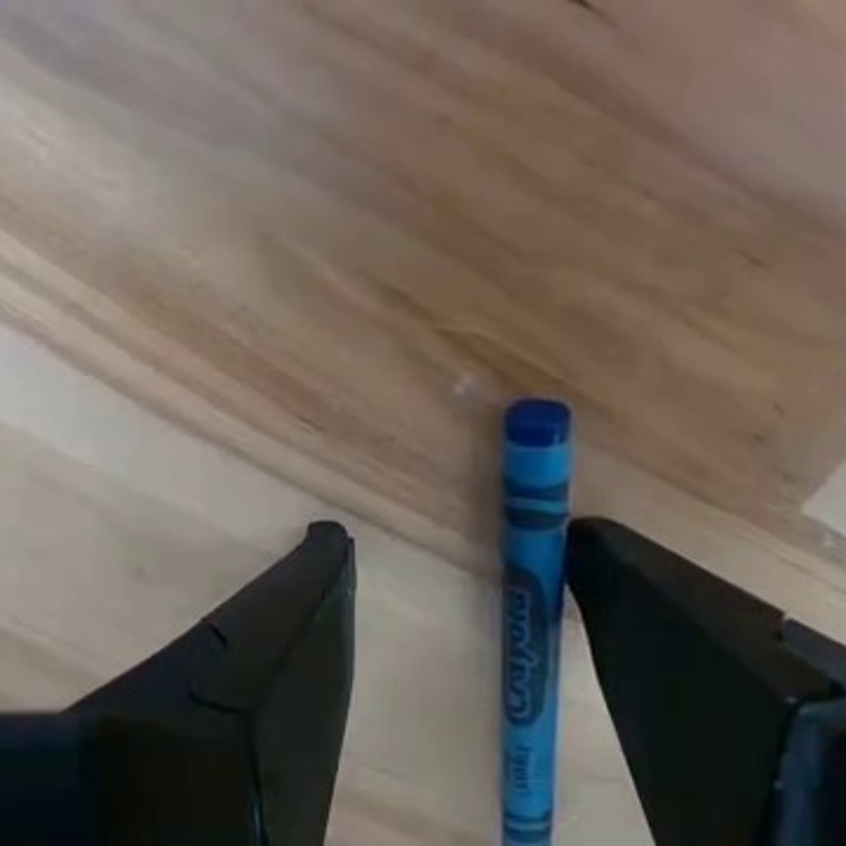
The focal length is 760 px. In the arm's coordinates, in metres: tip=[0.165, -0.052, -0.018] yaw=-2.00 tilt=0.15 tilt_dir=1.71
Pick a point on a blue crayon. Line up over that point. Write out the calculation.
Blue crayon: pixel (539, 419)
Going straight down, the gripper lands at: (483, 552)
Error right in the image ≈ 0.005 m
Error up in the image ≈ 0.024 m
Image right, in the arm's axes = (cos(yaw), sin(yaw)) = (cos(-2.00), sin(-2.00)) = (-0.416, -0.909)
Image up, in the arm's axes = (-sin(yaw), cos(yaw)) = (0.909, -0.416)
Move = error right × image right + error up × image up = 0.005 × (-0.416, -0.909) + 0.024 × (0.909, -0.416) = (0.020, -0.015) m
New position = tip + move = (0.165, -0.052) + (0.020, -0.015) = (0.185, -0.067) m
Length of the move = √(0.020² + (-0.015)²) = 0.025 m
Lined up to begin with (within 0.02 m)? 0.025 ≥ 0.02, so no
